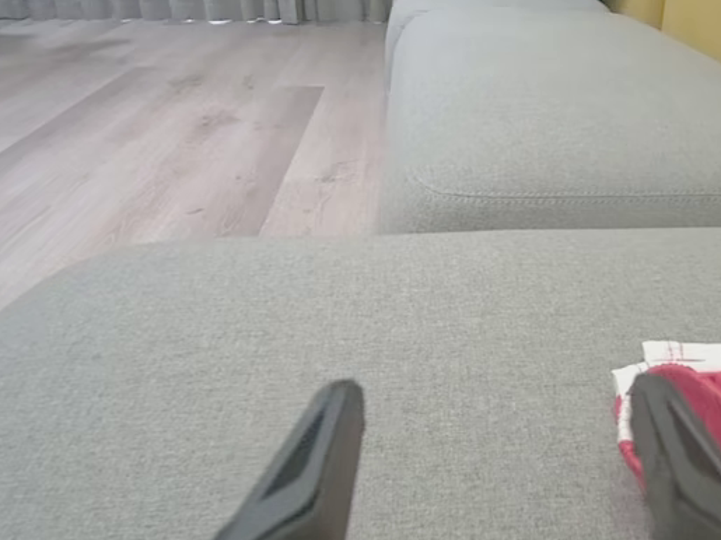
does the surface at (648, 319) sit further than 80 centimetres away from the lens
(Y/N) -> N
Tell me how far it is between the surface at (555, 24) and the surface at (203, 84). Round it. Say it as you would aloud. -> one hundred fifty-three centimetres
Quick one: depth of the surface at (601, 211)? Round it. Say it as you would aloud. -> sixty-two centimetres
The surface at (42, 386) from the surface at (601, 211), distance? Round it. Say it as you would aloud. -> forty-eight centimetres
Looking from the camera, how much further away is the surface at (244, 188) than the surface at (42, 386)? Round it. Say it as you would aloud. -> one hundred twenty-seven centimetres
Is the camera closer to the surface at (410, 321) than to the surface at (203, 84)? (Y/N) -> Y
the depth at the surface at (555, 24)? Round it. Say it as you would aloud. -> one hundred twenty-six centimetres
